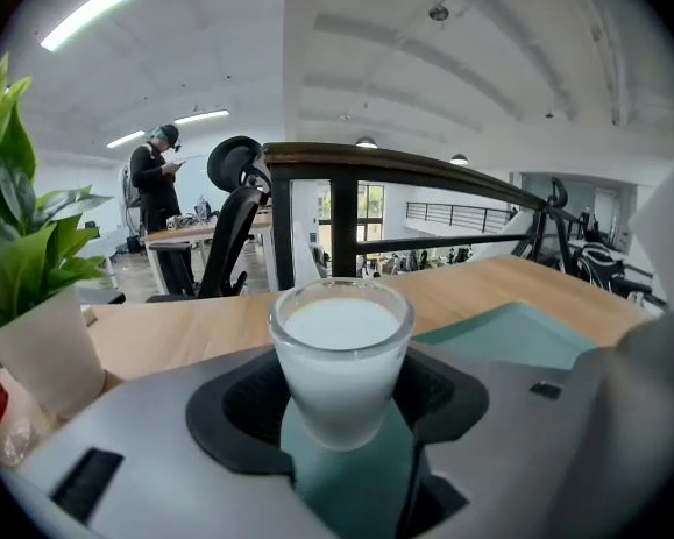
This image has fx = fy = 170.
The range from the camera to the spot at x=233, y=255 is 0.73m.
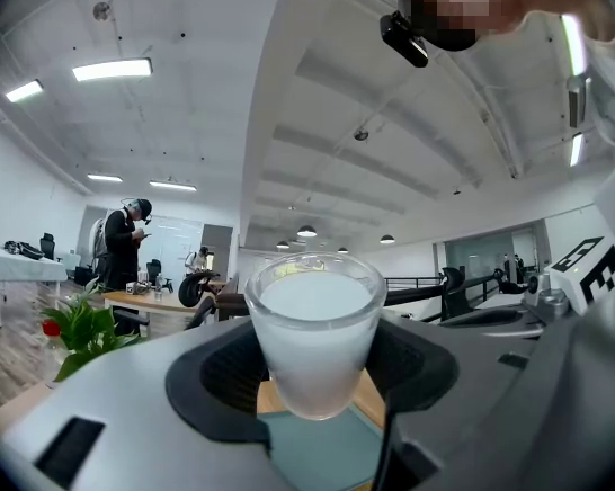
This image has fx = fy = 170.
The range from the camera to the spot at x=456, y=232 is 4.59m.
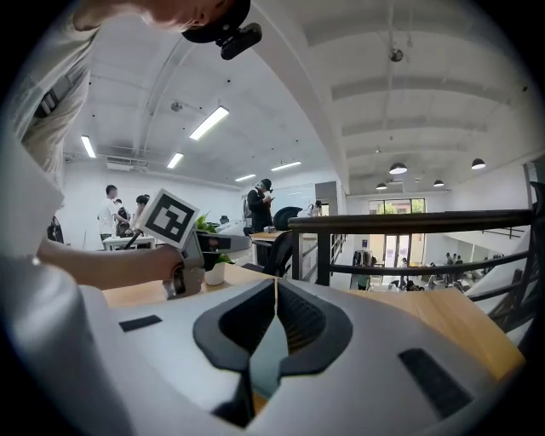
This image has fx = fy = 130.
The range from the camera to the spot at x=379, y=137 is 3.25m.
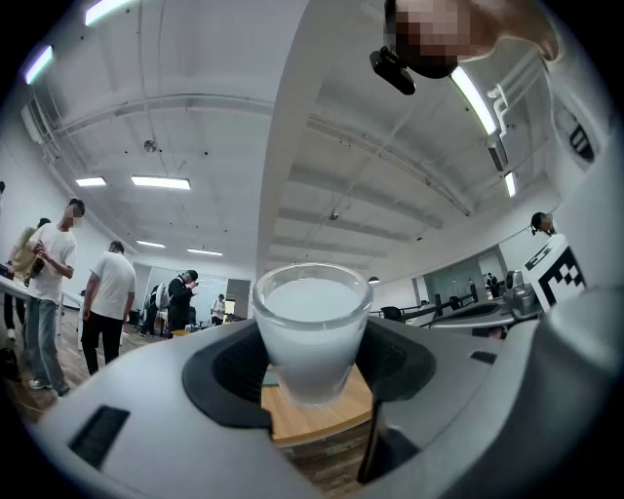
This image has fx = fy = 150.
The range from the camera to the spot at x=315, y=205 is 3.88m.
